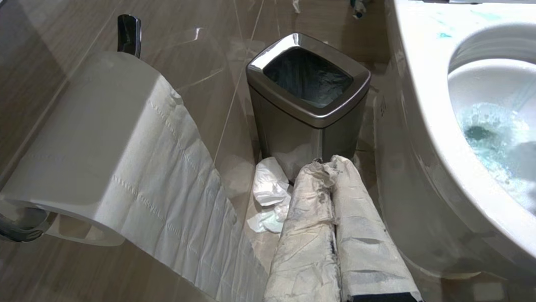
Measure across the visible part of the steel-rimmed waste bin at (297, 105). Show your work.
Actual size ≈ 24.3 cm
Edge pixels: (254, 114), (367, 92)
Size in pixels = √((367 − 254)² + (114 − 92)²) = 115 px
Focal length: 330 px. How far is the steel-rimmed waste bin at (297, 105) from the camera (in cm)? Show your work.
Distance from the camera = focal length × actual size ÷ size in pixels = 330 × 24.3 ÷ 115 = 69.7 cm
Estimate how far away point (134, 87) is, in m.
0.194
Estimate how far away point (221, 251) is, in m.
0.317
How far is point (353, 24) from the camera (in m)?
0.982
